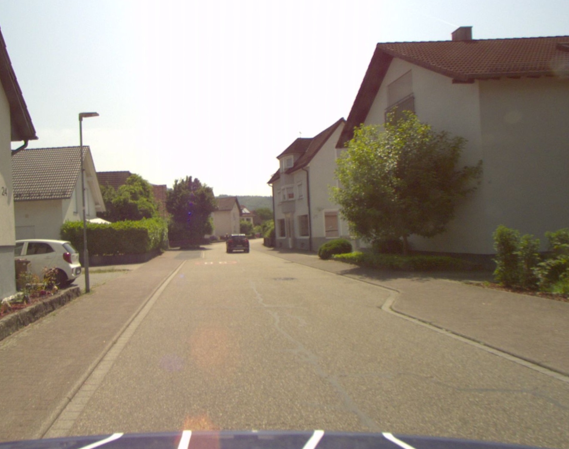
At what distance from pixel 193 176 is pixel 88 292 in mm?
35763

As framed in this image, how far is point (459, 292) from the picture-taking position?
35.1 ft

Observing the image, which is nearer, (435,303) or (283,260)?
(435,303)

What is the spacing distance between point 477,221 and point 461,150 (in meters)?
2.49

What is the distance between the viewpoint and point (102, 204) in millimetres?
30831

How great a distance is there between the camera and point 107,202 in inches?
1362

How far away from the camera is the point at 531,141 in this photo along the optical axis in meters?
15.7

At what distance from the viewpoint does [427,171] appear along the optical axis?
15373 mm

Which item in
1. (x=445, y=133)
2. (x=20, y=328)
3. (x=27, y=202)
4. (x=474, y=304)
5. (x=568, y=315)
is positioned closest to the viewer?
(x=20, y=328)

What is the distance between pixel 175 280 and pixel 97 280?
3.01 metres

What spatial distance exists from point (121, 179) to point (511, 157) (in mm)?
36185

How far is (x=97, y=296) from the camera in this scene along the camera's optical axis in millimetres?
9730

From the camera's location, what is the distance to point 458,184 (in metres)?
15.3

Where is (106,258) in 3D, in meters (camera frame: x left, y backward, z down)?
(11.02, -22.10, 2.06)

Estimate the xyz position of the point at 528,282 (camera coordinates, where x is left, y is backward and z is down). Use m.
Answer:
(-5.38, -10.71, 1.37)

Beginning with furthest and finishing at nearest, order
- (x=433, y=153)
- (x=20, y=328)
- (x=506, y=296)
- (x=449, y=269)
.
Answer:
(x=433, y=153) > (x=449, y=269) > (x=506, y=296) > (x=20, y=328)

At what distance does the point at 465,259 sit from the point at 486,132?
175 inches

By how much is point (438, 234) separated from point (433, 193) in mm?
1625

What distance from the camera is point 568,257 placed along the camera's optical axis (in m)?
9.07

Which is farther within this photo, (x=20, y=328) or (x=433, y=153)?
(x=433, y=153)

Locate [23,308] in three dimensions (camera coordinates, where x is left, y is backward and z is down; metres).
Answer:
(5.31, -6.88, 1.72)

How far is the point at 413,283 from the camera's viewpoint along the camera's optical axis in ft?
40.3

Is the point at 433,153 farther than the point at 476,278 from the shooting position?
Yes
